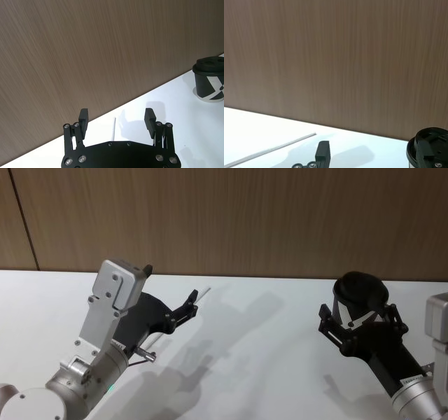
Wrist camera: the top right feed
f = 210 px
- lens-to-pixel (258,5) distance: 0.503 m
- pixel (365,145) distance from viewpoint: 0.442 m
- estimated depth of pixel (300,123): 0.545 m
